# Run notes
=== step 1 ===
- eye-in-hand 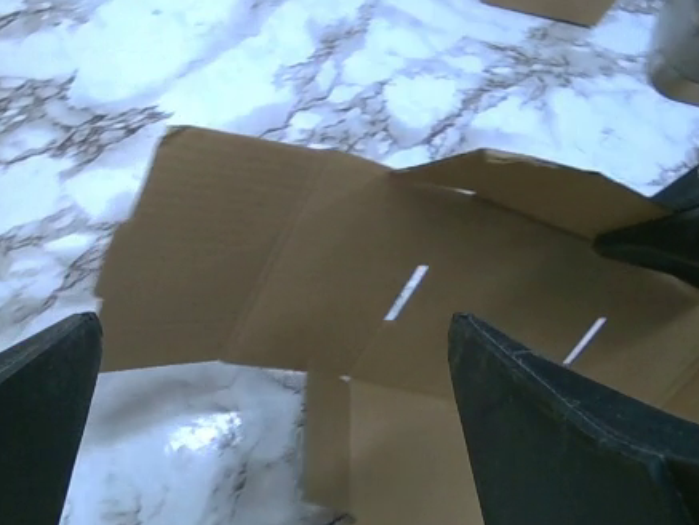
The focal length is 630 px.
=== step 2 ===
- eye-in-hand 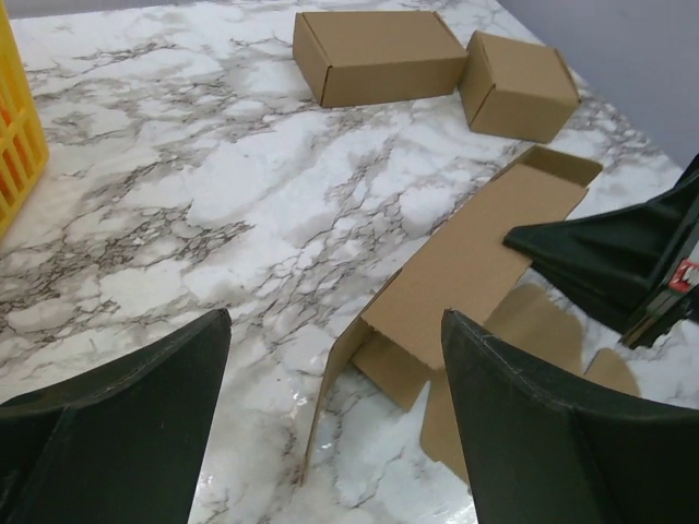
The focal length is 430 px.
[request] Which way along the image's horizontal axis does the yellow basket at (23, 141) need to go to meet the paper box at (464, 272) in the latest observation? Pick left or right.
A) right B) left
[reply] A)
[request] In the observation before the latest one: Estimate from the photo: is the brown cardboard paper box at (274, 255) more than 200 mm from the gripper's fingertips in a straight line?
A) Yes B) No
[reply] B)
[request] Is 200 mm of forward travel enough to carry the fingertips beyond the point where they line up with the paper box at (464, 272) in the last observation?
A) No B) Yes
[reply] B)
